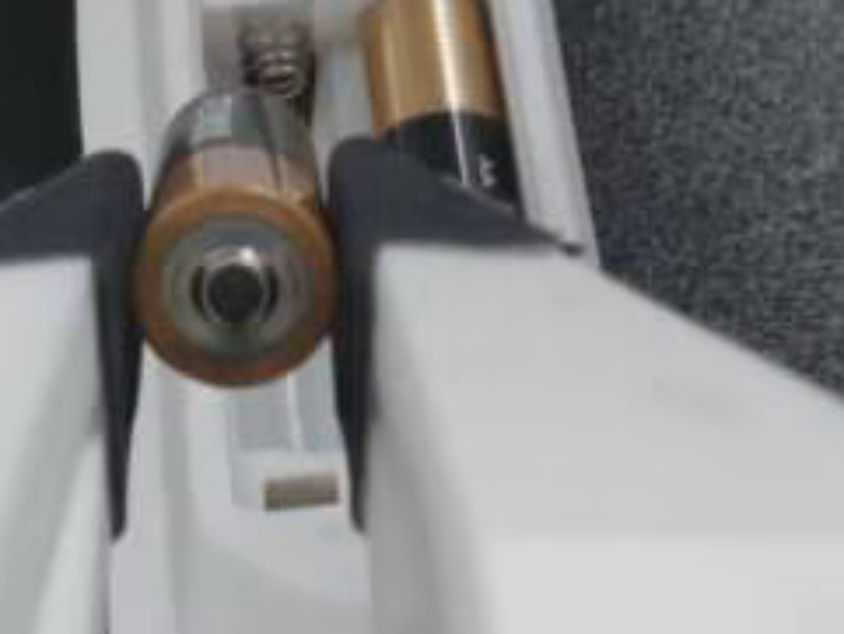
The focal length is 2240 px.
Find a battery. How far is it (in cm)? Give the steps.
Location: (432, 68)
Edge pixels: (371, 110), (503, 89)
Apparent size = sqrt((503 - 371)^2 + (110 - 89)^2) = 134 px
Actual size ≈ 1.4 cm
Distance = focal length * actual size / apparent size = 2240 * 1.4 / 134 = 23.4 cm
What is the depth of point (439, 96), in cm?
23.0
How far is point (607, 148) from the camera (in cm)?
25.1
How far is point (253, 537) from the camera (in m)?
0.21
